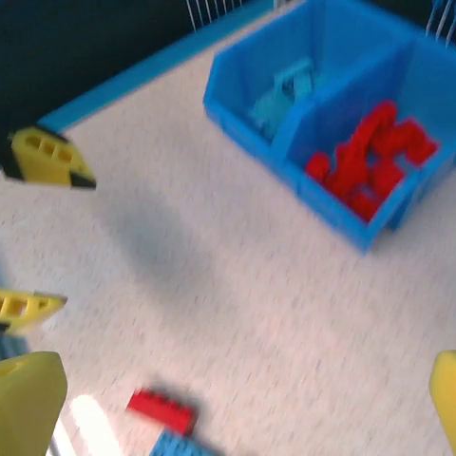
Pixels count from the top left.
**what's the forward distance to the lego seen at (148, 403) from the fingertips along the gripper's pointing direction**
18.2 centimetres.

**How far to the side of the end effector does the lego seen at (148, 403) lie?**
9.3 centimetres left.

**For the gripper to line up with the lego seen at (148, 403), what vertical move in the gripper's frame is needed?**
23.8 centimetres down.

